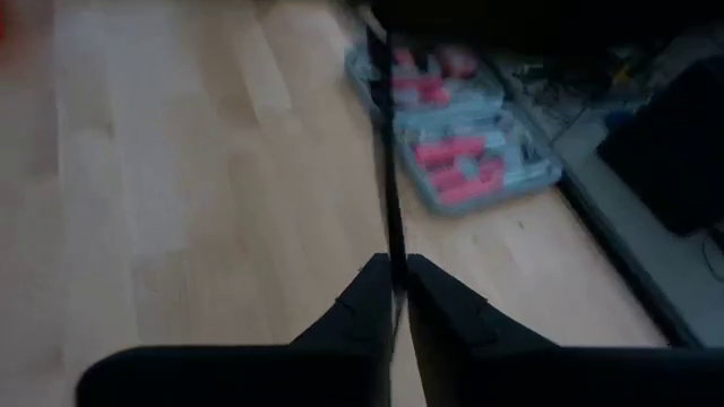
Input: Estimate the distance between the camera and pixel (x=109, y=89).
Output: 35.9 cm
Input: the depth at pixel (x=149, y=126)?
Output: 35.1 cm
Input: Tell which is farther away: pixel (x=635, y=243) or pixel (x=514, y=223).
Output: pixel (x=635, y=243)
Input: What is the distance between the camera and pixel (x=612, y=231)?
Output: 43.8 cm
Input: quick q: pixel (x=276, y=190) farther from cam than pixel (x=621, y=269)?
Output: nope
Input: How far is pixel (x=109, y=89) to pixel (x=635, y=243)?
Output: 207.2 cm
Input: Judging from the image, how far is pixel (x=621, y=269) from pixel (x=149, y=126)?
Output: 53.4 cm
